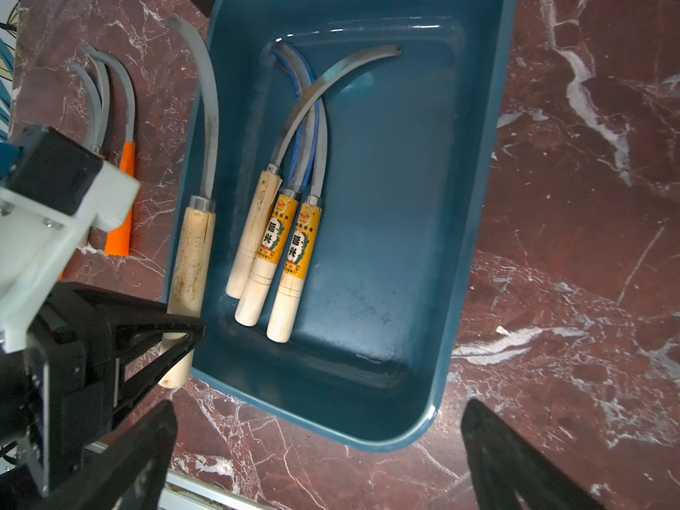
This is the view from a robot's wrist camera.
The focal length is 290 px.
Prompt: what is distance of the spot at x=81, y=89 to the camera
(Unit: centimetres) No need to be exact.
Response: Approx. 41 centimetres.

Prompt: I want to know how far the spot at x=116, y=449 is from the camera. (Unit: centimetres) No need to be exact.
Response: Approx. 7 centimetres.

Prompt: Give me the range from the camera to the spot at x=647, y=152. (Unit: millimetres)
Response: Approx. 235 millimetres.

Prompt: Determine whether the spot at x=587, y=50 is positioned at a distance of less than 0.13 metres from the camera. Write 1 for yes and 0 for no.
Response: 0

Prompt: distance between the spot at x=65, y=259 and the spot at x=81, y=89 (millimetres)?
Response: Approx. 455 millimetres.

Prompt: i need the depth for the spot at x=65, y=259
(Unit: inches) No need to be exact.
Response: Approx. 5 inches.

